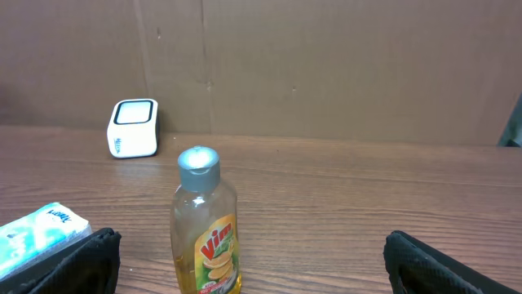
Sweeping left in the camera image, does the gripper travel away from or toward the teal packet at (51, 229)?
Toward.
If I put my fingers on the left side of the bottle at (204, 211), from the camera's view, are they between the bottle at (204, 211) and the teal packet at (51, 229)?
Yes.
